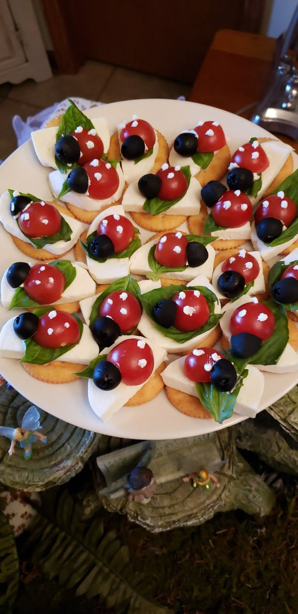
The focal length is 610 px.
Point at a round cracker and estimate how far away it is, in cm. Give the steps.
Location: (54, 371)
Opposite edges: (25, 370), (83, 370)
Size in pixels = 83 − 25 = 58 px
Actual size ≈ 3.9 cm
Depth = focal length × actual size ÷ size in pixels = 610 × 3.9 ÷ 58 = 41.0 cm
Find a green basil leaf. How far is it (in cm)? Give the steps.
Location: (169, 295)
Opposite edges: (140, 301), (219, 319)
Size in pixels = √((219 − 140)² + (319 − 301)²) = 81 px
Actual size ≈ 5.7 cm
Depth = focal length × actual size ÷ size in pixels = 610 × 5.7 ÷ 81 = 42.9 cm
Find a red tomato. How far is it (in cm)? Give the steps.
Location: (57, 330)
Opposite edges: (33, 335), (78, 327)
Size in pixels = √((78 − 33)² + (335 − 327)²) = 46 px
Actual size ≈ 3.1 cm
Depth = focal length × actual size ÷ size in pixels = 610 × 3.1 ÷ 46 = 41.1 cm
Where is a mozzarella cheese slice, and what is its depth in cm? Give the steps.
Location: (243, 398)
Opposite edges: (162, 373), (261, 395)
Size in pixels = √((261 − 162)² + (395 − 373)²) = 101 px
Actual size ≈ 6.7 cm
Depth = focal length × actual size ÷ size in pixels = 610 × 6.7 ÷ 101 = 40.5 cm
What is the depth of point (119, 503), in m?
0.54
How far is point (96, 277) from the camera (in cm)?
44.5
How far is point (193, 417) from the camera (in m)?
0.40
